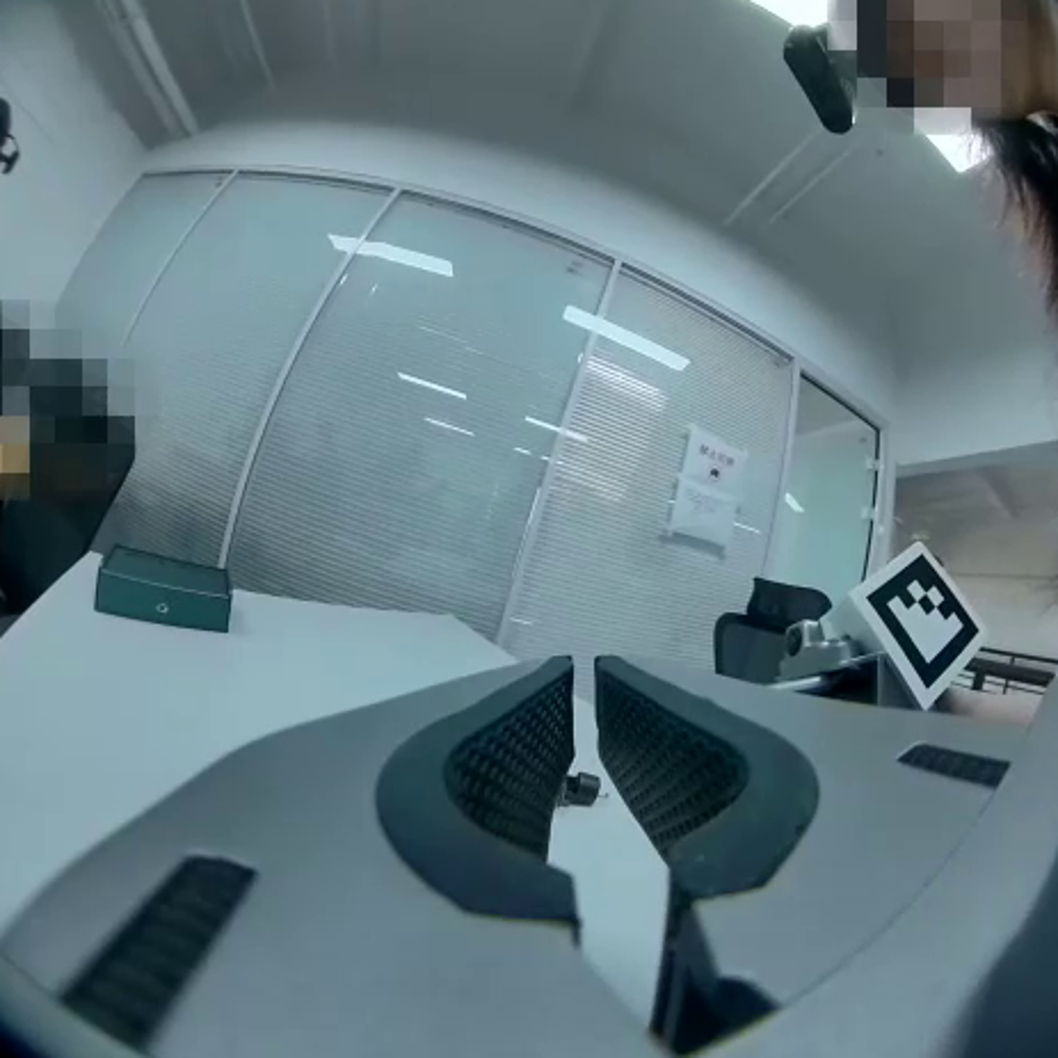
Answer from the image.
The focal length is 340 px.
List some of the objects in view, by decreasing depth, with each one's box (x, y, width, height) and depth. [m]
white paper sign: [681, 425, 66, 75], 1.438 m
white paper sign: [667, 478, 71, 70], 1.407 m
black office chair: [713, 578, 119, 105], 1.044 m
small black object: [562, 772, 39, 35], 0.364 m

